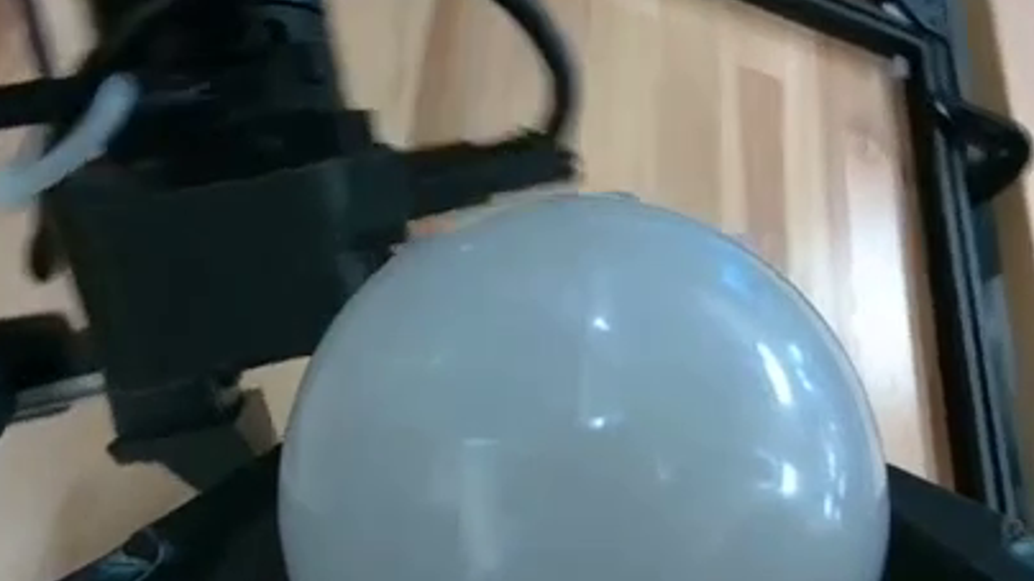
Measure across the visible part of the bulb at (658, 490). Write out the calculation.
Actual size ~ 5.6 cm
Endpoints: (282, 490), (884, 490)
Size in pixels = 884 - 282 = 602 px
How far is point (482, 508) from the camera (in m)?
0.071
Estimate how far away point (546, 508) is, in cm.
7.1
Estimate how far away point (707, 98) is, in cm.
50.5
